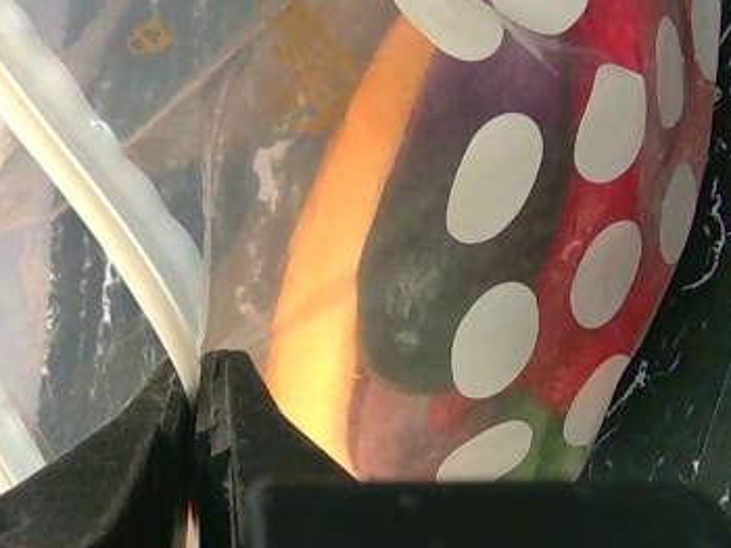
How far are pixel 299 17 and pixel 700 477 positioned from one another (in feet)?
0.730

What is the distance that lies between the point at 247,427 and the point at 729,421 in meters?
0.246

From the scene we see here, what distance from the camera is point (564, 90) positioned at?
0.676ft

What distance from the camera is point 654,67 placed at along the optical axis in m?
0.223

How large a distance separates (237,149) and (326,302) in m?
0.039

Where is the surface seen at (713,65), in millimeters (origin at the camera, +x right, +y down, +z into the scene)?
(109, -66, 277)

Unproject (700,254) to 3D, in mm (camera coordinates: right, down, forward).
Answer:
(115, -7, 305)

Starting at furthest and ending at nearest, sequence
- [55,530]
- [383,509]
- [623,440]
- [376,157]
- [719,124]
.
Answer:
[623,440], [719,124], [376,157], [55,530], [383,509]

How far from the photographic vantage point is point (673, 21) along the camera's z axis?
23.6 cm

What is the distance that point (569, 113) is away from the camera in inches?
8.17

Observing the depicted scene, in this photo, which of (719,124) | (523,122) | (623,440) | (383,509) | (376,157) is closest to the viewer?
(383,509)

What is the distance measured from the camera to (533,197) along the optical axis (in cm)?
20.6

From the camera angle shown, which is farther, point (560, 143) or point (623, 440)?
point (623, 440)

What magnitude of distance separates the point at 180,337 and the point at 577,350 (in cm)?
12.9

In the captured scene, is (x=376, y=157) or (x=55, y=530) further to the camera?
(x=376, y=157)

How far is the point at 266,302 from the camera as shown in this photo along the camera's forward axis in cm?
17.6

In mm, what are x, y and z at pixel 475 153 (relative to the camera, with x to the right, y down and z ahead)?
(24, -27, 193)

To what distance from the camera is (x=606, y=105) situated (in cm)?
21.4

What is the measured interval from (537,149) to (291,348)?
0.077 metres

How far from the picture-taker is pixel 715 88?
0.913 ft

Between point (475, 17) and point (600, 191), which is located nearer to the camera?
point (475, 17)

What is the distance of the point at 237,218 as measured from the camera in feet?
0.579

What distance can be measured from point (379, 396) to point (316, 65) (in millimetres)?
75
